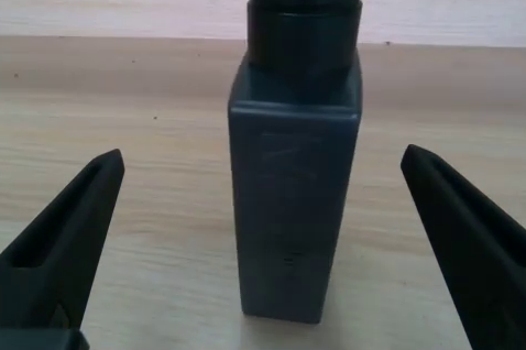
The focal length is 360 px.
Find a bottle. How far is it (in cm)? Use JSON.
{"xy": [294, 197], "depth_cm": 11.3}
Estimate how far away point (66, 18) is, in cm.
42.4
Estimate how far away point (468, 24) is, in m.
0.37
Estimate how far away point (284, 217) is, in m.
0.12
